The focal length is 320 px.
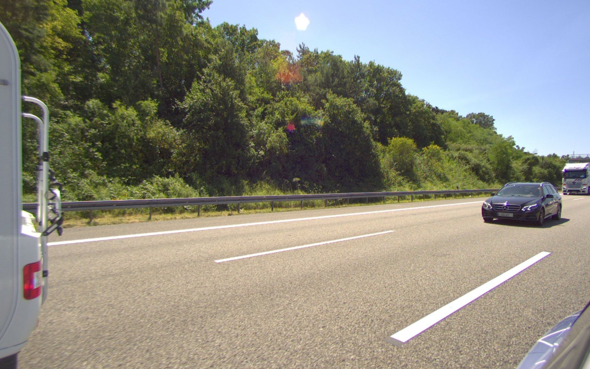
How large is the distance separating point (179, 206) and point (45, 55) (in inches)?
534

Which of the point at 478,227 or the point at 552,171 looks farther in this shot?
the point at 552,171

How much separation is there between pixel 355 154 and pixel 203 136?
1199 cm

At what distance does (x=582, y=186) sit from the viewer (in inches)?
1596

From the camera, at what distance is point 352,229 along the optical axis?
9548 mm

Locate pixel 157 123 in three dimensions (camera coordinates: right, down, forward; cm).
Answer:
(-733, -313, 1697)

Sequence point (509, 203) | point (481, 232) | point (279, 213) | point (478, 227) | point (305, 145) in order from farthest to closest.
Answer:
point (305, 145), point (279, 213), point (509, 203), point (478, 227), point (481, 232)

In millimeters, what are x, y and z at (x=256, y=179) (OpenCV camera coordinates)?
(-2480, -281, 20413)

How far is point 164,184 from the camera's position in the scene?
51.3 ft

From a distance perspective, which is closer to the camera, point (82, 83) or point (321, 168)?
point (82, 83)

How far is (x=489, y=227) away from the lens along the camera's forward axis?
402 inches

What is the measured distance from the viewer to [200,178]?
60.7 feet

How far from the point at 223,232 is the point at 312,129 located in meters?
16.9

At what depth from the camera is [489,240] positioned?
26.5 feet

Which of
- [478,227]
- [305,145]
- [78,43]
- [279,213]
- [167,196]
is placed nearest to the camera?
[78,43]

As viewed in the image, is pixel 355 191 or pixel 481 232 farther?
pixel 355 191

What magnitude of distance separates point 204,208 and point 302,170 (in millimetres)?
9837

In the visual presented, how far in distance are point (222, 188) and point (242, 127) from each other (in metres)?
4.14

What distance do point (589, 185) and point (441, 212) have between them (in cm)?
3870

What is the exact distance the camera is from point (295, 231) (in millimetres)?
9311

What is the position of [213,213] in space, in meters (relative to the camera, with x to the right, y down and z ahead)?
(-3.70, 1.25, 14.52)

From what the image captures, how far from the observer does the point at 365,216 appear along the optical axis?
42.9ft

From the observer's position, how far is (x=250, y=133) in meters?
20.7
